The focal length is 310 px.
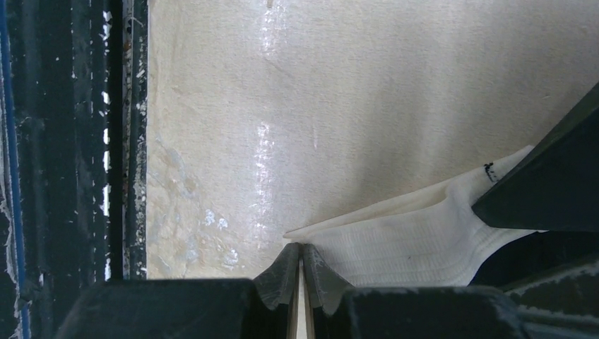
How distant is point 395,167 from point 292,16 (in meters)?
0.084

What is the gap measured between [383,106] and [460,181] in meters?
0.048

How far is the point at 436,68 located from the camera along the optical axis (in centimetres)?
13.2

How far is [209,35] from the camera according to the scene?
0.148 m

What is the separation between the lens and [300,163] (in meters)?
0.151

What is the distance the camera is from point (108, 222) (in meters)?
0.177

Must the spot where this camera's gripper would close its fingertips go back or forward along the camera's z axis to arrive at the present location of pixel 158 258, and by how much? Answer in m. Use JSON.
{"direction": "forward", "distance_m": 0.032}

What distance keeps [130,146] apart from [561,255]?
0.695 ft

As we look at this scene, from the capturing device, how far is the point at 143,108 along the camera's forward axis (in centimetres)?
16.2

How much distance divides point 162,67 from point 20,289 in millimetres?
172

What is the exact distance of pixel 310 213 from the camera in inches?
6.09

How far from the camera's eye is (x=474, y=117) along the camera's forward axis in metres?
0.132

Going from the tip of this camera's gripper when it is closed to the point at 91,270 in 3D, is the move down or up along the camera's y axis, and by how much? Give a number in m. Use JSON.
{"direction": "down", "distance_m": 0.023}

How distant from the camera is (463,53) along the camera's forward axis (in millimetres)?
129

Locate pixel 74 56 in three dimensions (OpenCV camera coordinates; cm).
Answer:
(-12.2, -6.2, 16.0)

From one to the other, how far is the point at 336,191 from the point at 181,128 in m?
0.087

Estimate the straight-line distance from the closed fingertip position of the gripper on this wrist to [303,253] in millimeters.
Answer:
19

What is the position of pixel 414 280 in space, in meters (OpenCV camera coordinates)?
(0.051, 0.050, 0.142)

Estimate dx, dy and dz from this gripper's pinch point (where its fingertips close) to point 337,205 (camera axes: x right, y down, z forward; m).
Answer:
(0.019, -0.020, 0.005)

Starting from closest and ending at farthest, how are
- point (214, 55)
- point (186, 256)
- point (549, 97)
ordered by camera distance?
point (549, 97)
point (214, 55)
point (186, 256)

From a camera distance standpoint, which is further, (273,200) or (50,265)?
(50,265)

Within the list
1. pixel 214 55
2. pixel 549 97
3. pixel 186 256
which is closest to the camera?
pixel 549 97

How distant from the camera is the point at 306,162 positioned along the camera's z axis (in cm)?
15.0

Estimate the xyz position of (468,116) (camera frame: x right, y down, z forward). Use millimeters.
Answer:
(71, -25, 133)

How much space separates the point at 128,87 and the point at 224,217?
8.6 cm

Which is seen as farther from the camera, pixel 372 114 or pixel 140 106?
pixel 140 106

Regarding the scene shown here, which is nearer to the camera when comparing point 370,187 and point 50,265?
point 370,187
